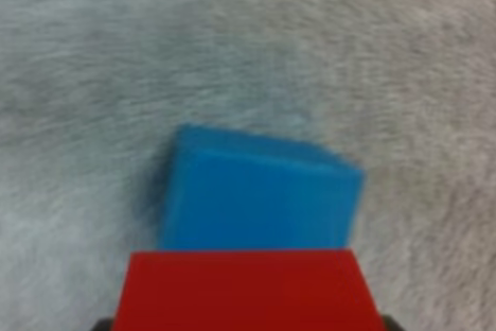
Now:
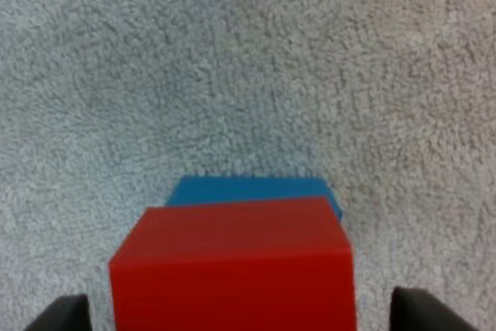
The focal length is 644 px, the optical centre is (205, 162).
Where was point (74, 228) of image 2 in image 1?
[57, 167]
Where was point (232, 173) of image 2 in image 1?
[231, 127]
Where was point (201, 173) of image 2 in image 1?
[200, 123]
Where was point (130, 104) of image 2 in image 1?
[136, 42]
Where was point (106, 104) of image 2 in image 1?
[110, 38]
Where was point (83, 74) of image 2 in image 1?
[89, 3]
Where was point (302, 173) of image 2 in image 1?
[297, 134]
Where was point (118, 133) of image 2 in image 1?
[118, 70]
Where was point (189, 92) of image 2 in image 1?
[198, 38]
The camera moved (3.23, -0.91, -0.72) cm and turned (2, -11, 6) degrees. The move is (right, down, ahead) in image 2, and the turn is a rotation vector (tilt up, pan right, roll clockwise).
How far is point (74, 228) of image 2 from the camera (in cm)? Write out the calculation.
Same point in image 1: (57, 167)
Lens distortion: small
Corrected for the turn = (57, 167) rotated by (-2, 11, -6) degrees = (185, 198)
Disparity in x = 185 - 74 = 111 px
Pixels from centre = 185 - 205 = -20 px
Depth = (focal length * move right - pixels from centre * move ahead) / disparity = (644 * 3.23 - (-20) * (-0.72)) / 111 = (2080.12 - 14.4) / 111 = 2065.72 / 111 = 18.6 cm
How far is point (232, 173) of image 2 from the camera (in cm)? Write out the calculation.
Same point in image 1: (231, 127)
Lens distortion: small
Corrected for the turn = (231, 127) rotated by (-2, 11, -6) degrees = (354, 140)
Disparity in x = 354 - 232 = 122 px
Pixels from centre = 354 - 205 = 149 px
Depth = (focal length * move right - pixels from centre * move ahead) / disparity = (644 * 3.23 - 149 * (-0.72)) / 122 = (2080.12 - (-107.28)) / 122 = 2187.4 / 122 = 17.9 cm
